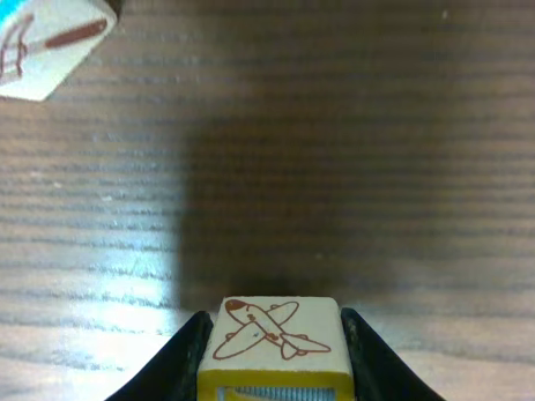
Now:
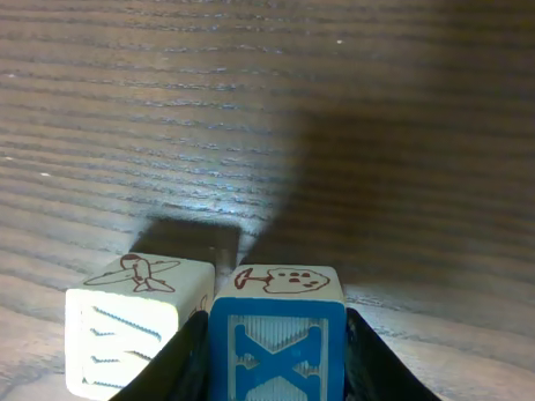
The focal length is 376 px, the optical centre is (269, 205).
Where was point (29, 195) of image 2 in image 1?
[86, 227]
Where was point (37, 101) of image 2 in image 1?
[89, 112]
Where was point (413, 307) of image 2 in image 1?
[534, 284]
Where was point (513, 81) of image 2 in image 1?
out of view
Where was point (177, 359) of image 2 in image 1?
on the gripper
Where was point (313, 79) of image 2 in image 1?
[419, 57]
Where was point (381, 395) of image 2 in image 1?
on the gripper
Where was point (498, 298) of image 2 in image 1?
out of view
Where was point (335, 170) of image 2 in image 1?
[448, 152]
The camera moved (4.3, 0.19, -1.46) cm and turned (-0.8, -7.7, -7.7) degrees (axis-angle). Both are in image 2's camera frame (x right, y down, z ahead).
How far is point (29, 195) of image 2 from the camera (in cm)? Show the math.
Match in image 1: (86, 227)
Lens distortion: small
With the camera's turn undone = (86, 227) rotated by (0.8, 7.7, 7.7) degrees = (144, 201)
Shift in x = 144 − 29 = 115 px
Pixels from centre = 144 − 269 = -125 px
Depth = (focal length × move right − pixels from centre × move ahead) ÷ shift = (376 × 4.3 − (-125) × (-1.46)) ÷ 115 = (1616.8 − 182.5) ÷ 115 = 1434.3 ÷ 115 = 12.5 cm
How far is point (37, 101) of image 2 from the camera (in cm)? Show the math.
Match in image 1: (89, 112)
Lens distortion: small
With the camera's turn undone = (89, 112) rotated by (0.8, 7.7, 7.7) degrees = (160, 92)
Shift in x = 160 − 37 = 123 px
Pixels from centre = 160 − 269 = -109 px
Depth = (focal length × move right − pixels from centre × move ahead) ÷ shift = (376 × 4.3 − (-109) × (-1.46)) ÷ 123 = (1616.8 − 159.14) ÷ 123 = 1457.66 ÷ 123 = 11.9 cm
